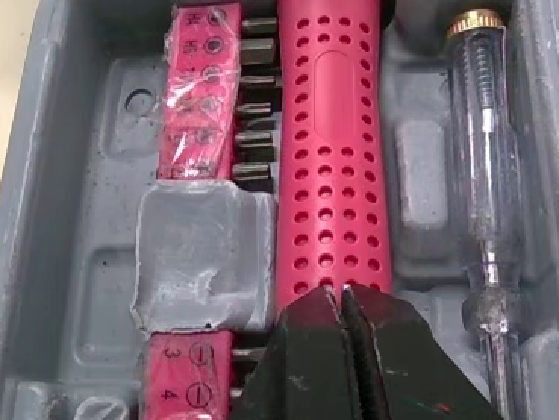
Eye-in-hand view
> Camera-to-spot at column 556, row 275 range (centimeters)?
10.3 cm.
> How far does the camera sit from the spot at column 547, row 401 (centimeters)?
9.6 cm.
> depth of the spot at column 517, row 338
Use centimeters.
10.4 cm.
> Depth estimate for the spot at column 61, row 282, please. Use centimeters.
12.9 cm.
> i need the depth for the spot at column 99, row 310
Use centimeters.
12.8 cm.
